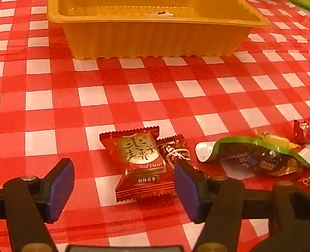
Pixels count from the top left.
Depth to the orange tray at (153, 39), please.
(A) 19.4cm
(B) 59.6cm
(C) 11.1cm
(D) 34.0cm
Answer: D
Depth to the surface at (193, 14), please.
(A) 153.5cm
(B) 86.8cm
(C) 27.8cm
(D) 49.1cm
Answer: D
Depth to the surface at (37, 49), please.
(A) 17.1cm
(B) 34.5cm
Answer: B
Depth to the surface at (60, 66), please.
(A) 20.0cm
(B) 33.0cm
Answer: B
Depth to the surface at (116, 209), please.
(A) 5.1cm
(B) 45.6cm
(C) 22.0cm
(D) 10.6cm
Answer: C
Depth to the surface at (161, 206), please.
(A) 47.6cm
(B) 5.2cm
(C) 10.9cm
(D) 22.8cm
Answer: D
